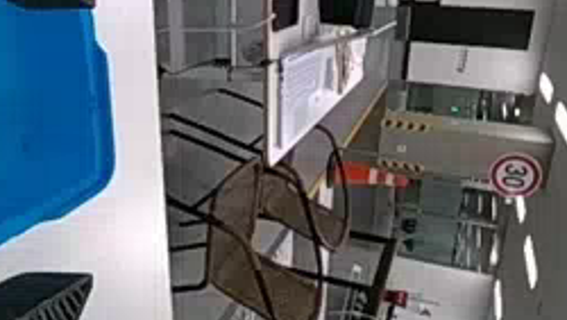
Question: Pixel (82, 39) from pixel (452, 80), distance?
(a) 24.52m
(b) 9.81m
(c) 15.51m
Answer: b

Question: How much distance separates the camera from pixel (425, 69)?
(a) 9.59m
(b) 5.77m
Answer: a

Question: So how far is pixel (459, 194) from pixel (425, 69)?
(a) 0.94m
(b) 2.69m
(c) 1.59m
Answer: b

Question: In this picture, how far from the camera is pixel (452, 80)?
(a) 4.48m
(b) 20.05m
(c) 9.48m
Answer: c

